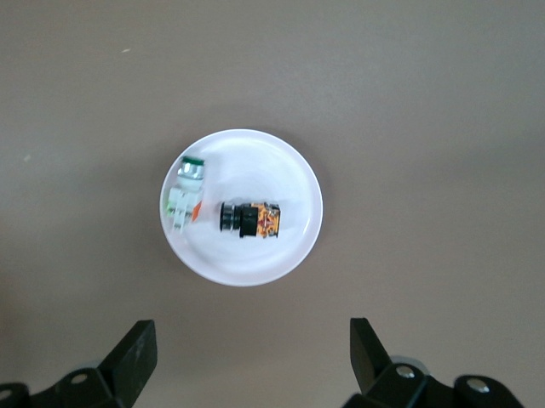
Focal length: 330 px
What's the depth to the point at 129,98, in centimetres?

36.2 centimetres

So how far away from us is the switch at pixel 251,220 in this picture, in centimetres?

36.9 centimetres

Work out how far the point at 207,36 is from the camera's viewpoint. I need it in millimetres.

349 millimetres

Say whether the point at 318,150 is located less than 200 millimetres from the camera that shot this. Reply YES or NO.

NO

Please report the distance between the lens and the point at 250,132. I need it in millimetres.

363 millimetres

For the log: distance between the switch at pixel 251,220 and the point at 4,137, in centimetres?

29.4 centimetres

